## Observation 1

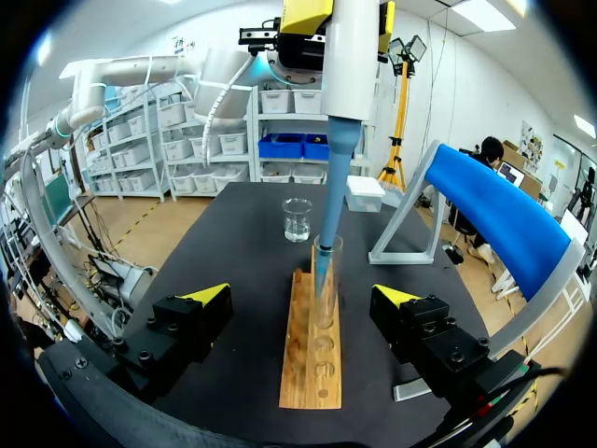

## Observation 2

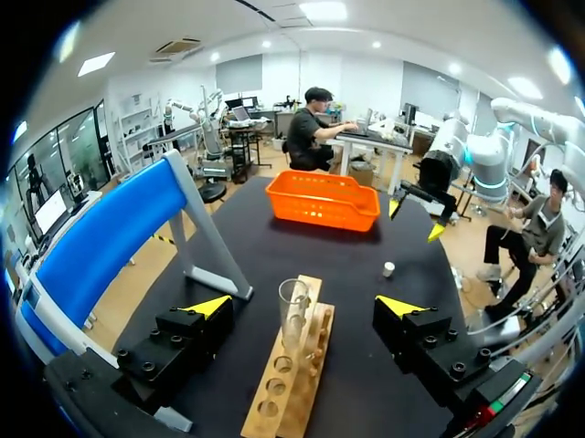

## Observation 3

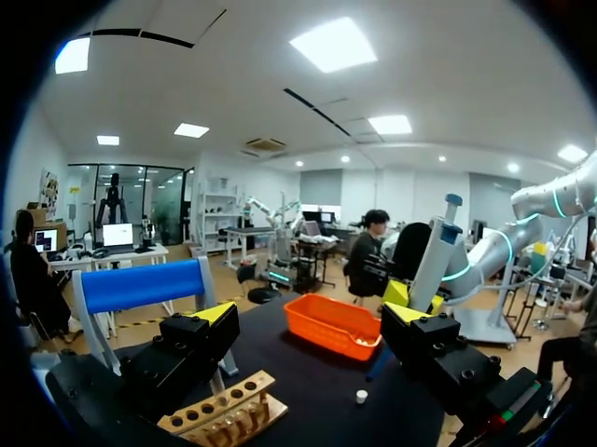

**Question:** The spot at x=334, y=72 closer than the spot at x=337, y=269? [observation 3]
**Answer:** Yes

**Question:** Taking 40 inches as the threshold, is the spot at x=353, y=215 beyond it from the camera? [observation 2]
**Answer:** No

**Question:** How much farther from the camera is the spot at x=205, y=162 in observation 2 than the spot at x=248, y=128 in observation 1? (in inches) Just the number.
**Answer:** 26.5

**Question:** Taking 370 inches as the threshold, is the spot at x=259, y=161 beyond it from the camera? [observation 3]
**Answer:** No

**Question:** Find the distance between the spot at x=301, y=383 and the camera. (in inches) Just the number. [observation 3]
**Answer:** 13.9

